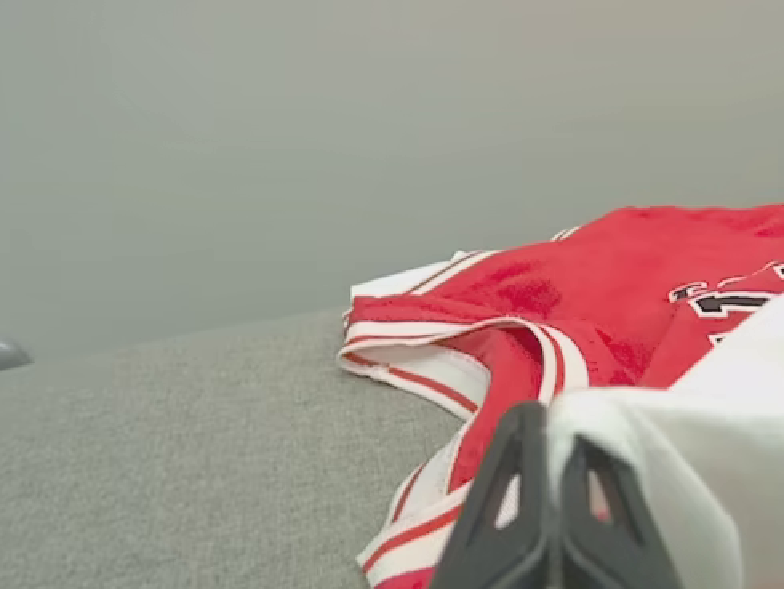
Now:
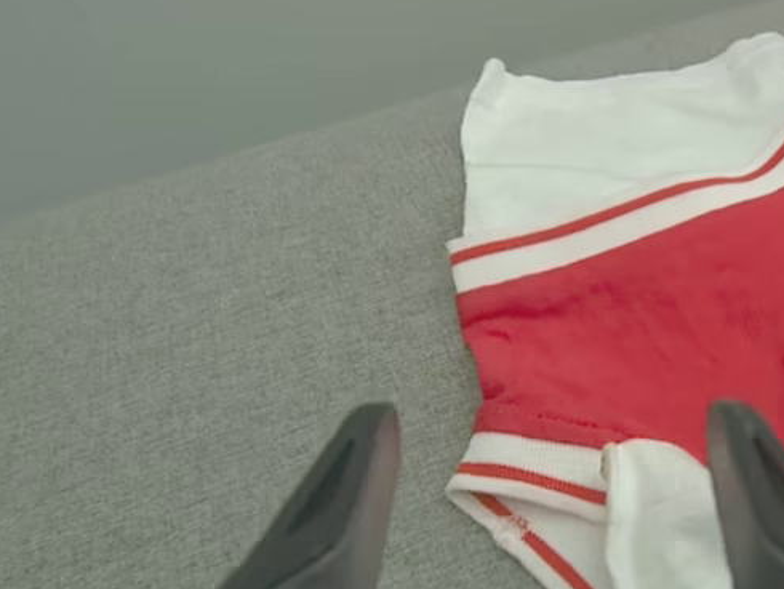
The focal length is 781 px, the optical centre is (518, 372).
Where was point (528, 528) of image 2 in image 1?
hidden
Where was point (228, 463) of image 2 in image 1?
[234, 514]
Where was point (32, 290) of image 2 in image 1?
[117, 388]
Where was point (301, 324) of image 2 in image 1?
[316, 423]
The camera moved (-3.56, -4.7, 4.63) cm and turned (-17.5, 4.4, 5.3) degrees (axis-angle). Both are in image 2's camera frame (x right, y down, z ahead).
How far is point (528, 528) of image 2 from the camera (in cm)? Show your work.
Match in image 1: hidden, so can't triangulate
Depth by eye: about 19.2 cm
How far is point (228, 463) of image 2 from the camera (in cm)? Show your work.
Match in image 1: (234, 514)
Lens distortion: small
Corrected for the turn = (234, 514) rotated by (17.5, -4.4, -5.3) degrees = (172, 303)
Parallax in y = 303 - 463 = -160 px
Pixels from centre = 303 - 372 = -69 px
Depth = (focal length * move down - pixels from centre * move ahead) / parallax = (781 * (-4.7) - (-69) * 4.63) / (-160) = (-3670.7 - (-319.47)) / (-160) = -3351.23 / (-160) = 20.9 cm
